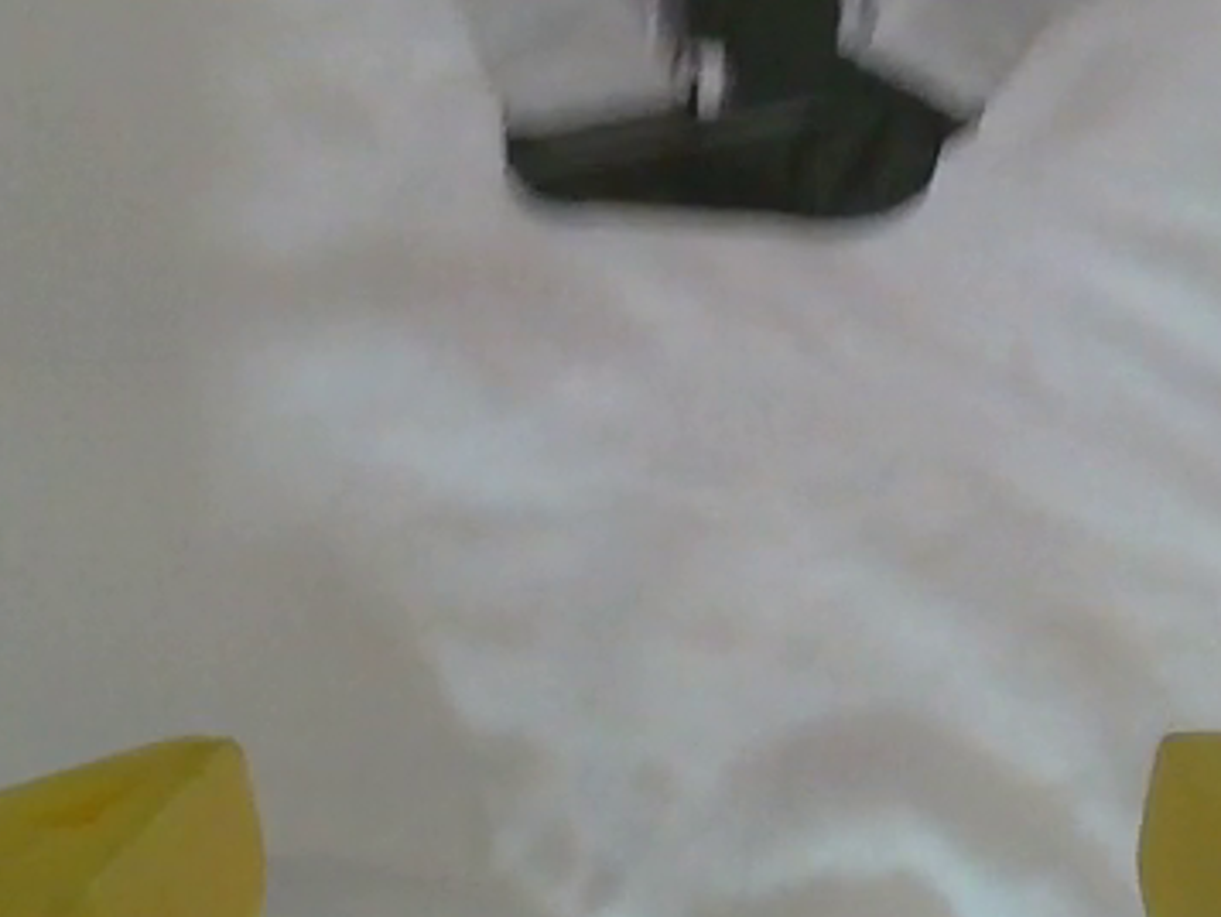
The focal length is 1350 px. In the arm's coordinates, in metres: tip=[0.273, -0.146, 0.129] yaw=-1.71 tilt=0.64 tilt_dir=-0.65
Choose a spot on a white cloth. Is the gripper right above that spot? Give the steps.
White cloth: at (702, 621)
Where the gripper would land: (440, 611)
Offset right in the image ≈ 0.041 m
Offset up in the image ≈ -0.003 m
Image right, in the arm's axes = (cos(yaw), sin(yaw)) = (cos(-1.71), sin(-1.71)) = (-0.139, -0.990)
Image up, in the arm's axes = (-sin(yaw), cos(yaw)) = (0.990, -0.139)
Move = offset right × image right + offset up × image up = 0.041 × (-0.139, -0.990) + (-0.003) × (0.990, -0.139) = (-0.009, -0.040) m
Goal = tip + move = (0.273, -0.146) + (-0.009, -0.040) = (0.264, -0.186) m
Distance to move = √((-0.009)² + (-0.040)²) = 0.041 m
Lined up (within 0.02 m)? 0.041 ≥ 0.02, so no
